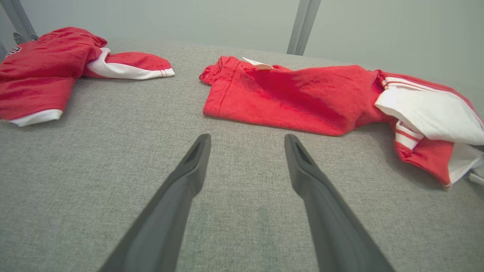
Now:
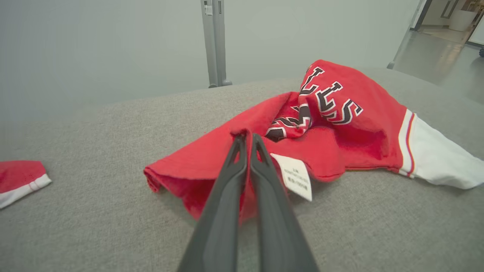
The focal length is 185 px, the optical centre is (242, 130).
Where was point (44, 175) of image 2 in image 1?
[171, 69]
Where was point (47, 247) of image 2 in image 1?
[171, 109]
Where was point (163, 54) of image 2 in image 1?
[254, 19]
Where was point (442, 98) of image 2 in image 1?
out of view
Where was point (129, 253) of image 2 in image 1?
[227, 129]
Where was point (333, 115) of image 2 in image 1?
moved
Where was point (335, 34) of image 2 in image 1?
[435, 42]
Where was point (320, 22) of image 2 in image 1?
[422, 25]
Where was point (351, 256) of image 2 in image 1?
[403, 196]
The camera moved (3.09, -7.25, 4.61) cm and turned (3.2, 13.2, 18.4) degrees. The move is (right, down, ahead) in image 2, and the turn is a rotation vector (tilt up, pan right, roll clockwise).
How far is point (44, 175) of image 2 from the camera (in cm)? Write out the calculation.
Same point in image 1: (171, 69)
Lens distortion: too large to triangulate
Depth ≈ 17.7 cm
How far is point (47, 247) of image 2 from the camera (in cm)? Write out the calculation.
Same point in image 1: (171, 109)
Lens distortion: too large to triangulate
Depth ≈ 13.4 cm
